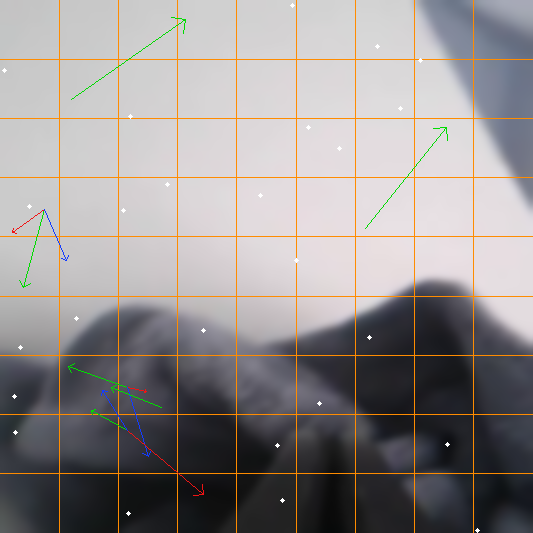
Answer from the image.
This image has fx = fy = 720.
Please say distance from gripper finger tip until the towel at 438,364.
14.3 centimeters.
